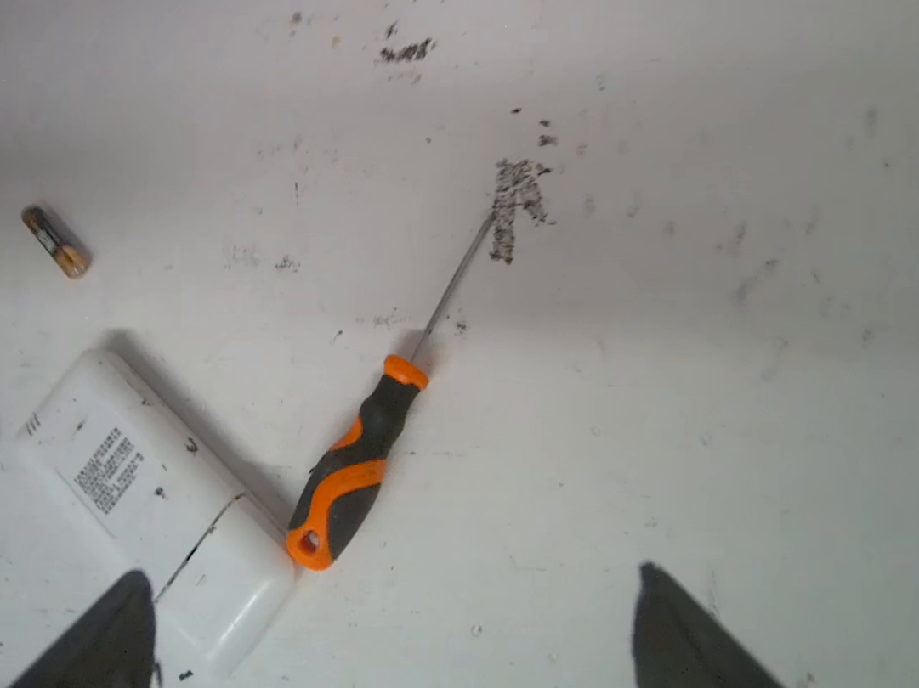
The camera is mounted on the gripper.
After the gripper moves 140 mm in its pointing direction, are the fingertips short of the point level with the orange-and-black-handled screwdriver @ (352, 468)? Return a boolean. false
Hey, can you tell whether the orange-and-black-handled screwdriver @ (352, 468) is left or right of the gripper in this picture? left
